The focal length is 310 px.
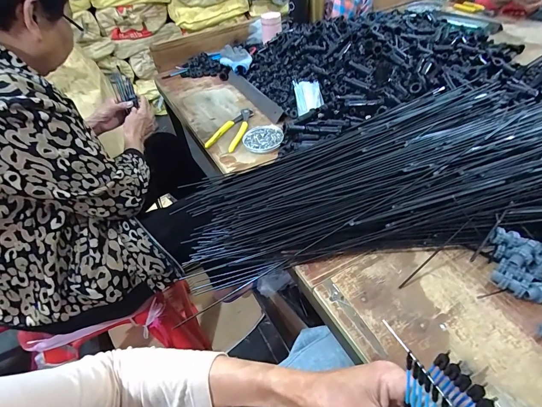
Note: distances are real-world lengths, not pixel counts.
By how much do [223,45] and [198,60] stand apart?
10.7cm

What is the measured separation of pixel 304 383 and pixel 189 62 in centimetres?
99.1

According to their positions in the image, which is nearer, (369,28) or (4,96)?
(4,96)

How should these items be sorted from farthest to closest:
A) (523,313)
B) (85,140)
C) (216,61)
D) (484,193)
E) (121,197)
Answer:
(216,61) > (121,197) > (85,140) > (484,193) > (523,313)

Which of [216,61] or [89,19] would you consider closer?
[216,61]

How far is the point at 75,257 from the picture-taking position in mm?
629

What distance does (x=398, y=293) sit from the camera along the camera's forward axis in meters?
0.42

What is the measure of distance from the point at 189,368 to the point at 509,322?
1.241 feet

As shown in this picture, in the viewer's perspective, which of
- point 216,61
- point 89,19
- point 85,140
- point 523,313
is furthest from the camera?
point 89,19

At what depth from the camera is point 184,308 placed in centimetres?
120.1

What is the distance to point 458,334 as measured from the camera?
37.5 cm

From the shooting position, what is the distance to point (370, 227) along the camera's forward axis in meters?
0.46

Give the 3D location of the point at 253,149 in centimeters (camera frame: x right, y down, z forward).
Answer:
(-3.8, -11.6, 67.4)

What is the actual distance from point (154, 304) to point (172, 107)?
54.7cm

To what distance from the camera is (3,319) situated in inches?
24.05

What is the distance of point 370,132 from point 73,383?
21.17 inches

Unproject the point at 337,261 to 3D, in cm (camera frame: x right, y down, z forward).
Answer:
(9.8, 8.6, 46.5)

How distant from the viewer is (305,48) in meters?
0.83

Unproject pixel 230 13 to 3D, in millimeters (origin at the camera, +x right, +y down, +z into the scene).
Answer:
(-243, -1131, 1871)

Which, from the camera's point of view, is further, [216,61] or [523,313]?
[216,61]

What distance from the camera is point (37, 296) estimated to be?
604mm

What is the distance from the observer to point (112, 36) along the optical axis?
71.75 inches

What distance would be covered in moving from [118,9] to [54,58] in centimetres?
150.1
